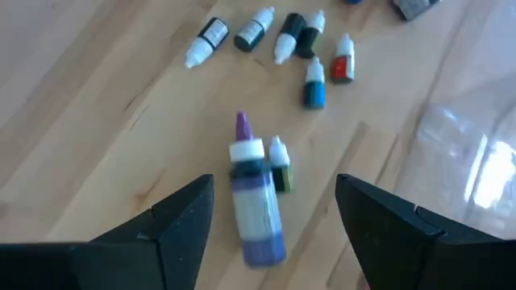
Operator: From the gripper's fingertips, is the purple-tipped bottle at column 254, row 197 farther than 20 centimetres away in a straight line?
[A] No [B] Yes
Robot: A
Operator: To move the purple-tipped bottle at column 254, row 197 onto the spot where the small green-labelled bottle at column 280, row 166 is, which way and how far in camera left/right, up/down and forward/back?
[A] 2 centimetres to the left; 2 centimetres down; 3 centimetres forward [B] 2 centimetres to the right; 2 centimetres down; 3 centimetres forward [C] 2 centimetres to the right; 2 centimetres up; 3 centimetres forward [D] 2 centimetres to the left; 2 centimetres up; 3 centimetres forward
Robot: C
